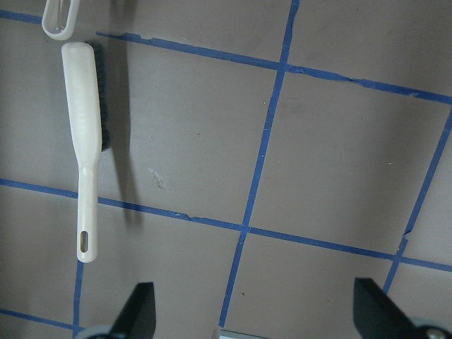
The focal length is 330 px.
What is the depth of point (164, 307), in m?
0.543
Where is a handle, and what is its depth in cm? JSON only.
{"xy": [87, 212], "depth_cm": 43.3}
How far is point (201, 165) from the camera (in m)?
0.474
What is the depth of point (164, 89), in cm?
44.7
